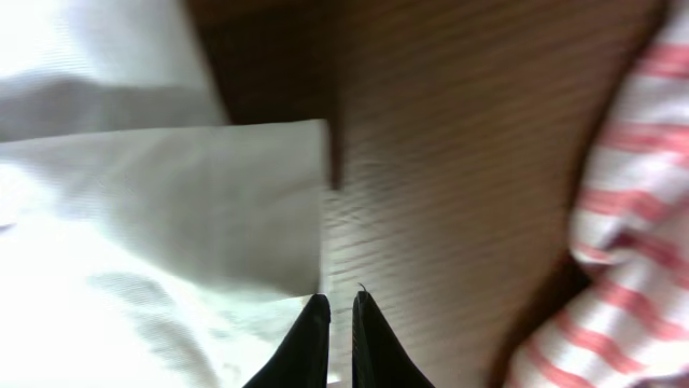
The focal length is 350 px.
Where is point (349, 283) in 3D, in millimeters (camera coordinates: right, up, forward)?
(3, -35, 133)

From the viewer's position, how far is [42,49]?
0.263 ft

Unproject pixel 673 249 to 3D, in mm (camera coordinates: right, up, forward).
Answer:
(108, -19, 113)

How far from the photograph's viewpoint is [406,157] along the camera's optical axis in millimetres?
108

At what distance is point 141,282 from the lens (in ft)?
0.382

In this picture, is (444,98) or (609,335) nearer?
(444,98)

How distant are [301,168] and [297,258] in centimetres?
3.4

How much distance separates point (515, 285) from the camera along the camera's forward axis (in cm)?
14.6

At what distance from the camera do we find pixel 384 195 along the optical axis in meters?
0.114

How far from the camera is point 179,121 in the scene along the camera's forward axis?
9.3 cm

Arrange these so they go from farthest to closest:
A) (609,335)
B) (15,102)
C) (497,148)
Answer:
(609,335) > (497,148) > (15,102)

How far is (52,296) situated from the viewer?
4.52 inches

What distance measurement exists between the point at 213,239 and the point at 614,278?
142 millimetres

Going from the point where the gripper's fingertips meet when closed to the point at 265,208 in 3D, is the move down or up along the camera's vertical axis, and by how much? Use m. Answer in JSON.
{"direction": "up", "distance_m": 0.030}

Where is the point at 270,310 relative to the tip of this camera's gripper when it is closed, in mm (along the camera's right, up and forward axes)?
(-26, -9, 35)

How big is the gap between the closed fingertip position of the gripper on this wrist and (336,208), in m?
0.035

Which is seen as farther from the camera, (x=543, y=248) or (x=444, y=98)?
(x=543, y=248)

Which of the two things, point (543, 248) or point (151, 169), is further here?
point (543, 248)

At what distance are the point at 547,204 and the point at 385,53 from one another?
82 millimetres

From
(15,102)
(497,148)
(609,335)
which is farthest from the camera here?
(609,335)

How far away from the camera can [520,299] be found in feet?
0.497

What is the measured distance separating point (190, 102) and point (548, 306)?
16.8cm

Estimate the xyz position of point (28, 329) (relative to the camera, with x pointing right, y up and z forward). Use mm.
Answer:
(-108, -47, 120)

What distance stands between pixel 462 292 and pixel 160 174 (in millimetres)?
120

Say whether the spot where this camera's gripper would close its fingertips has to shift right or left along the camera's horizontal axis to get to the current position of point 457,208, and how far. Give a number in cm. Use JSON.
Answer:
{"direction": "right", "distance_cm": 4.0}

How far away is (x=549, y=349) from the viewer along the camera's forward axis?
14.4cm

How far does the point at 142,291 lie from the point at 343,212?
2.91 inches
